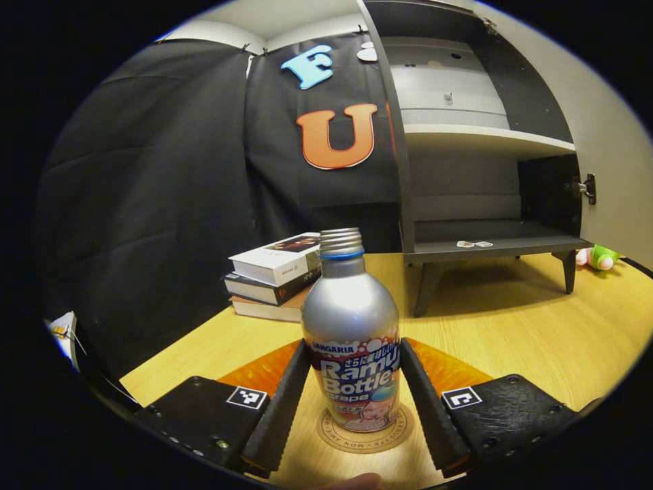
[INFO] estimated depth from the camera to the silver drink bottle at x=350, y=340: 97 millimetres
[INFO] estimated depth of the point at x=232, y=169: 739 millimetres
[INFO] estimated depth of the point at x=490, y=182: 414 millimetres
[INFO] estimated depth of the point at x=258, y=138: 754 millimetres
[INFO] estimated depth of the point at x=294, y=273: 384 millimetres
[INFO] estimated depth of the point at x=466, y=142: 265 millimetres
